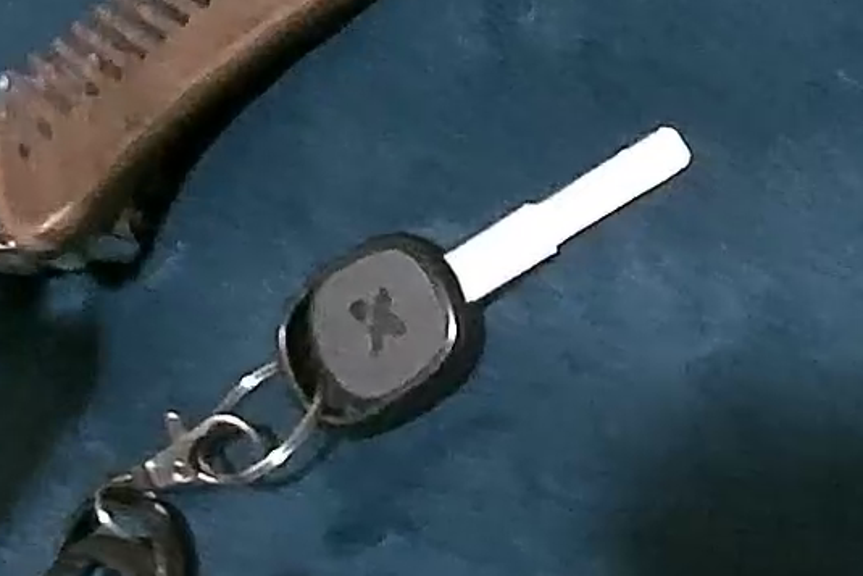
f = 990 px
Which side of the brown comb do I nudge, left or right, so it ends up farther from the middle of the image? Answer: Right.
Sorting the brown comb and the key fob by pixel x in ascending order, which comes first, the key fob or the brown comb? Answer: The brown comb.
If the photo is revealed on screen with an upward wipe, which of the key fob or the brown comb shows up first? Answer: The key fob.
